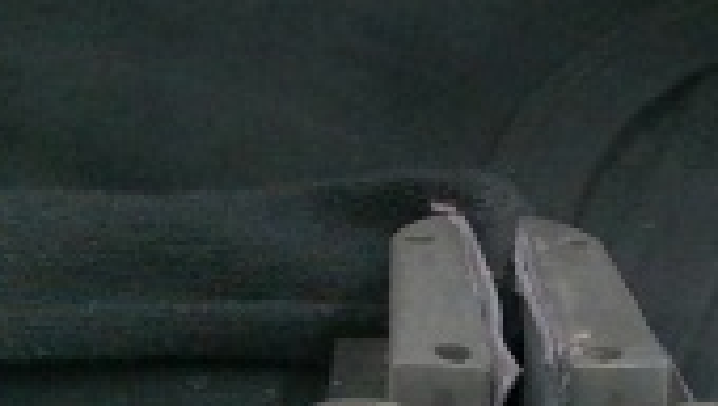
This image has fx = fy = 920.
> How far are point x=187, y=150 and point x=652, y=35 from each other, in inches?
roughly 3.6 inches
> Which is farther out, point x=187, y=150 or point x=128, y=302?
point x=187, y=150
> distance from camera to point x=652, y=35, in inches?
roughly 7.0 inches
> Estimate the distance between the camera and point x=559, y=171. (in inches)
roughly 6.2 inches
